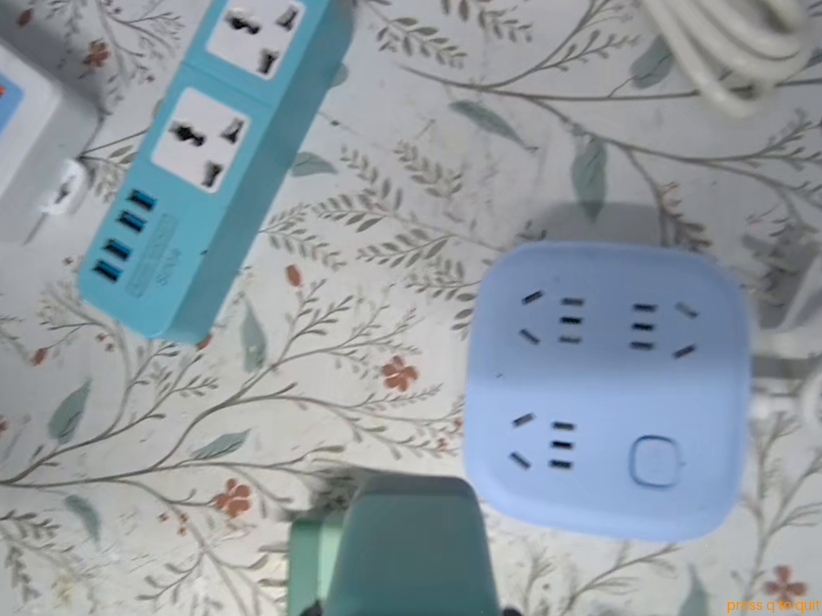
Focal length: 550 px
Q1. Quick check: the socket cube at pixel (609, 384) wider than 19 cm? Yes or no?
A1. No.

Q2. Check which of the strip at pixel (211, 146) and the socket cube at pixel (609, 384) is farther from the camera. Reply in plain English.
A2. The strip is deeper.

